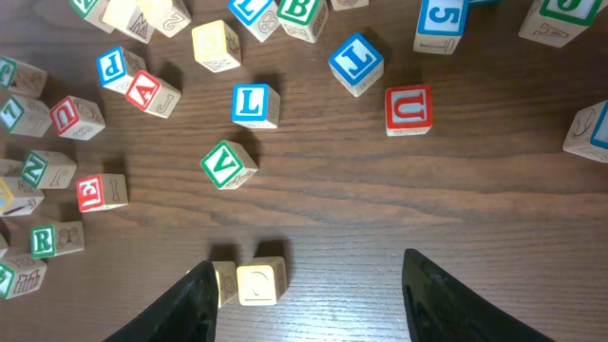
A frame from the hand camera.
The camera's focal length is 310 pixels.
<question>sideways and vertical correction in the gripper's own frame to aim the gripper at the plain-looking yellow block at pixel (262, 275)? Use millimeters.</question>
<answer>Move 30 millimeters left and 99 millimeters down.</answer>
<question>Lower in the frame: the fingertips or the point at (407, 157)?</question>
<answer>In the frame, the fingertips appear lower than the point at (407, 157).</answer>
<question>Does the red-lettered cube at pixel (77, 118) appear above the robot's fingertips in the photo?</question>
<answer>Yes.</answer>
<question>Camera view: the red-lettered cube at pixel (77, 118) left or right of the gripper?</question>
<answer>Pretty sure it's left.</answer>
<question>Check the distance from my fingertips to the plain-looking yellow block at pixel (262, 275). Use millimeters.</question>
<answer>Close to 148 millimeters.</answer>
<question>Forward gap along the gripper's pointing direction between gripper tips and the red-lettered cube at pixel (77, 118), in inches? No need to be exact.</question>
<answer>About 8 inches.</answer>
